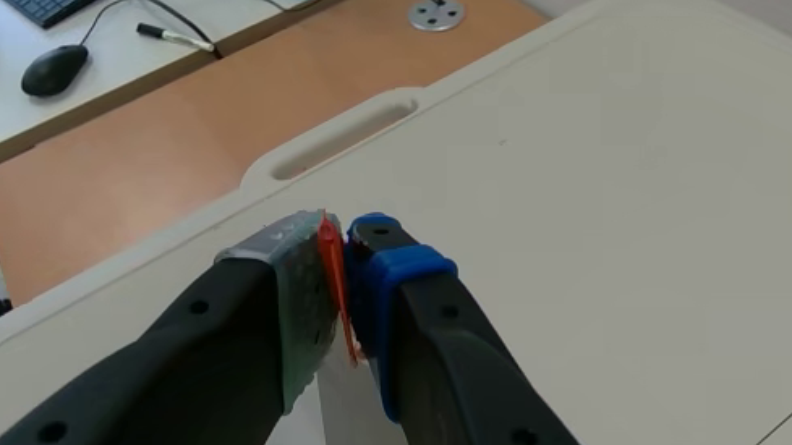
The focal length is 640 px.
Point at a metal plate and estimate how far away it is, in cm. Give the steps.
Pixel: (433, 16)
Edge pixels: (409, 19), (463, 11)
Size in pixels = √((463 − 409)² + (19 − 11)²) = 55 px
Physical size ≈ 7.4 cm
Distance from the camera = focal length × physical size ÷ size in pixels = 640 × 7.4 ÷ 55 = 86.1 cm
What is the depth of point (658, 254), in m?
0.318
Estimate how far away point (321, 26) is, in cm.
86.3
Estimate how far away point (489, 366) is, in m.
0.077
